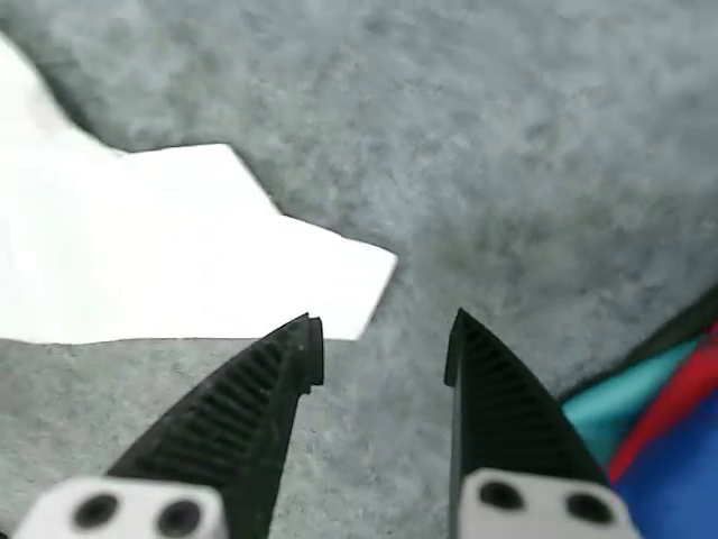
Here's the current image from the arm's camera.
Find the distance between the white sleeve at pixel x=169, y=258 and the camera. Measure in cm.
15.8 centimetres
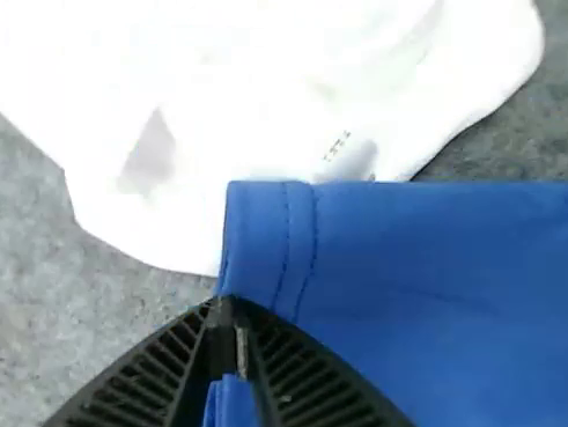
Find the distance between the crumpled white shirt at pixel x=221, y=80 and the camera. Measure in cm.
12.9 centimetres
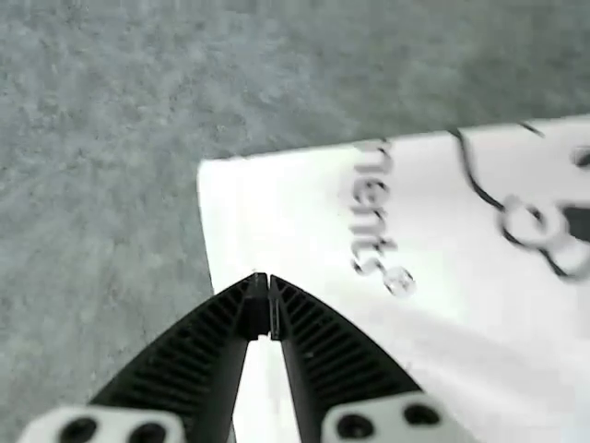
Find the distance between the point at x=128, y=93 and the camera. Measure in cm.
18.4 centimetres
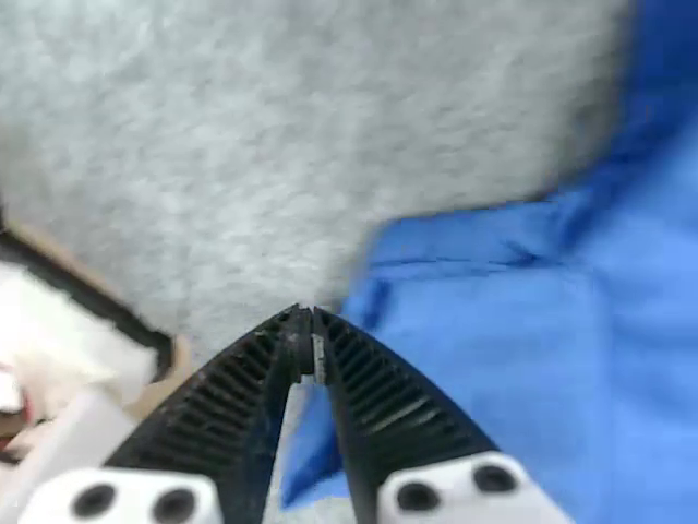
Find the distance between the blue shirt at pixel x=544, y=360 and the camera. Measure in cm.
14.3 centimetres
